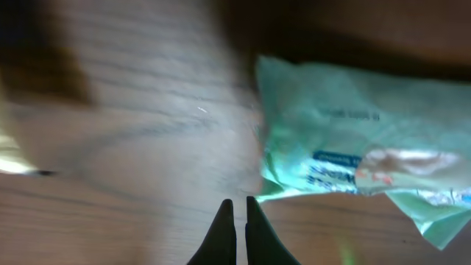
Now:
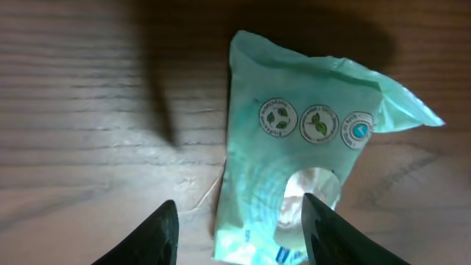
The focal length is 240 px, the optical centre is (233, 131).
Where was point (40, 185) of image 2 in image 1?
[145, 110]
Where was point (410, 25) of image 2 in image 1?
out of view
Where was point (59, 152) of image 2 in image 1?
[168, 80]
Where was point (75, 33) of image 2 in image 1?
out of view
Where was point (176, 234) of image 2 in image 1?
on the gripper
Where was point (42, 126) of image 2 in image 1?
[160, 53]
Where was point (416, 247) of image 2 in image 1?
out of view
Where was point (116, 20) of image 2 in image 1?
out of view
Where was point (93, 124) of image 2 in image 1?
[205, 57]
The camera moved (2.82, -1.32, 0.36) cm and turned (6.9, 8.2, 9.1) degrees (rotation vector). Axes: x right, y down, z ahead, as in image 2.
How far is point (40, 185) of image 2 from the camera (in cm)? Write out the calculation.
Same point in image 1: (145, 110)
Lens distortion: small
Without the rotation = (145, 110) rotated by (-6.9, -8.2, -9.1) degrees = (104, 156)
Disparity in x = 104 - 40 = 64 px
Pixels from centre = 104 - 233 = -129 px
Depth = (focal length * move right - pixels from centre * move ahead) / disparity = (240 * 2.82 - (-129) * 0.36) / 64 = (676.8 - (-46.44)) / 64 = 723.24 / 64 = 11.3 cm
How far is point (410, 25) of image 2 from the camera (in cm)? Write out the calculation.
Same point in image 1: out of view, so can't triangulate
Depth by eye ~ 10.8 cm
